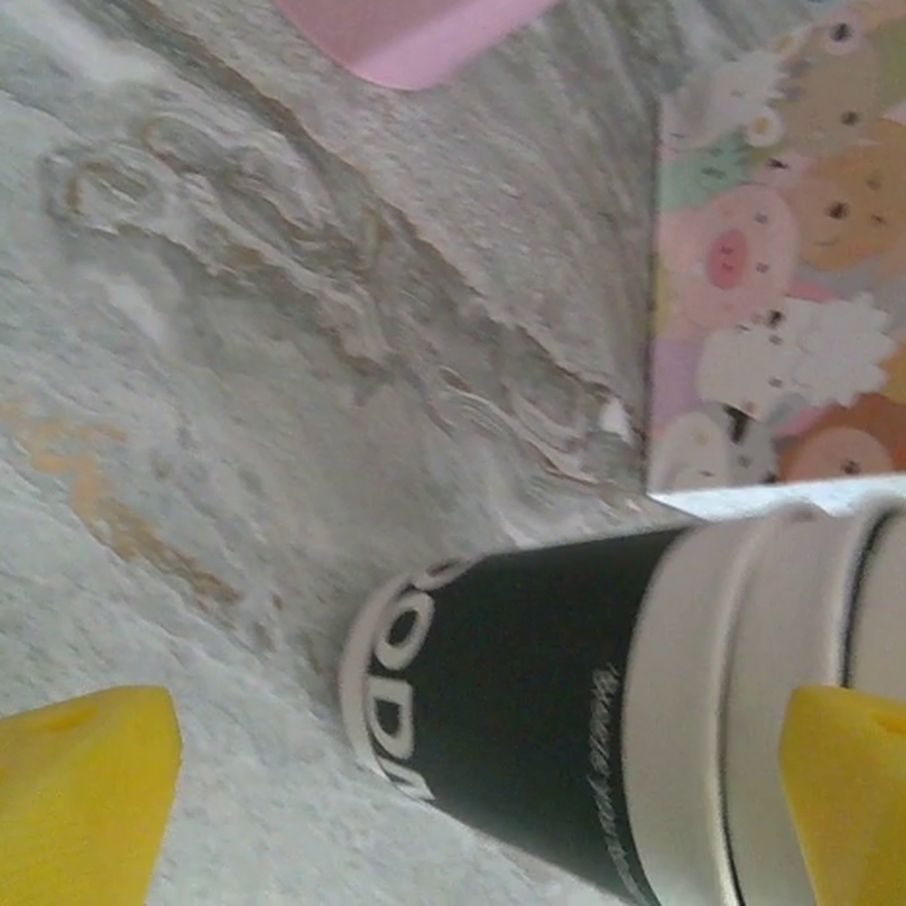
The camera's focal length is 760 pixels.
[INFO] the paper cup @ x=533, y=694 left or right of hand: Right.
[INFO] the paper cup @ x=533, y=694 approach depth from the fingertips: 3.9 cm.
